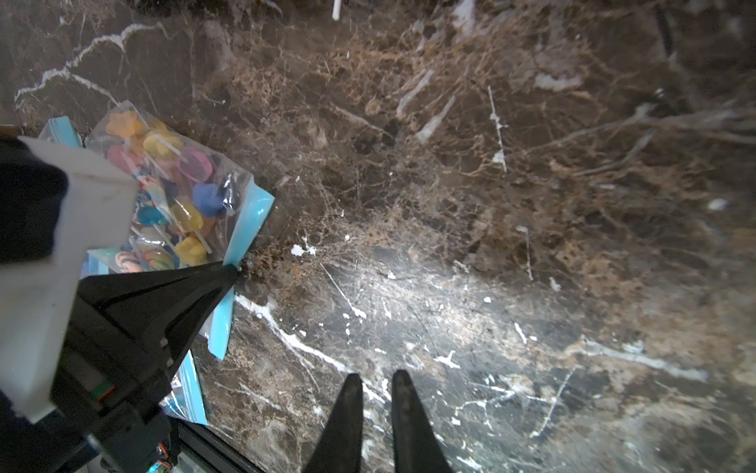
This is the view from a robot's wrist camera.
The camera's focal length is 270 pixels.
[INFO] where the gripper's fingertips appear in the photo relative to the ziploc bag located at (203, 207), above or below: below
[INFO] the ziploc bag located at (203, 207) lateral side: left
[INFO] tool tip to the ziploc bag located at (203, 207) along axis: 11.9 centimeters
